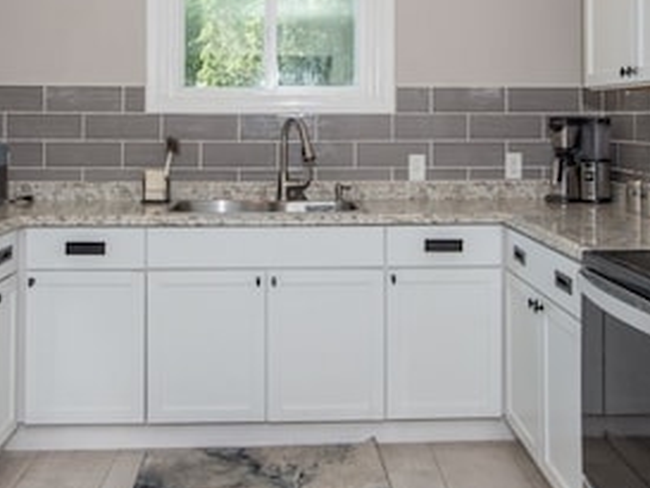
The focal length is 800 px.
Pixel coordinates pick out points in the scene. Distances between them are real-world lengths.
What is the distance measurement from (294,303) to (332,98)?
102 centimetres

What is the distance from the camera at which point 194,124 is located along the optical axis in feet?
11.6

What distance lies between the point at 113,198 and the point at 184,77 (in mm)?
631

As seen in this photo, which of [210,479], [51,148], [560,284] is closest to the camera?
[560,284]

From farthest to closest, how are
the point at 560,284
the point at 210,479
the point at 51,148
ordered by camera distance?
1. the point at 51,148
2. the point at 210,479
3. the point at 560,284

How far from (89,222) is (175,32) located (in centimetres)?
104

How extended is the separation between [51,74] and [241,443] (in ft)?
5.89

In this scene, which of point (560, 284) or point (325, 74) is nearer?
point (560, 284)

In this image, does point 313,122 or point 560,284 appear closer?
point 560,284

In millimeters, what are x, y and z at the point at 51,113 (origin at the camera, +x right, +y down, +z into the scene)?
(-1225, -589, 3503)

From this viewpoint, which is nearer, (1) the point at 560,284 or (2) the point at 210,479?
(1) the point at 560,284

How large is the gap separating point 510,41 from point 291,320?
1.65m

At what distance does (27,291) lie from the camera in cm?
303

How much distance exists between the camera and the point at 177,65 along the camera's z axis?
3520 mm

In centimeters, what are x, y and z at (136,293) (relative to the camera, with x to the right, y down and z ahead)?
(-71, 18, 303)

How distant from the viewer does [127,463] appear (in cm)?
306

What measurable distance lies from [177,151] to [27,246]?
0.82 metres

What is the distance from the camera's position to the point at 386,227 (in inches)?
120

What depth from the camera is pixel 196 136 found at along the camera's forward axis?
354cm

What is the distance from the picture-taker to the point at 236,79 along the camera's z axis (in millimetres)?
3557

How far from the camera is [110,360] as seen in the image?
3070 mm

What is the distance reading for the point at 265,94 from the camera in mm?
3542

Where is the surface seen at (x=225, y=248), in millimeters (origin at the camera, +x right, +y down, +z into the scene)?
(-379, 11, 3021)
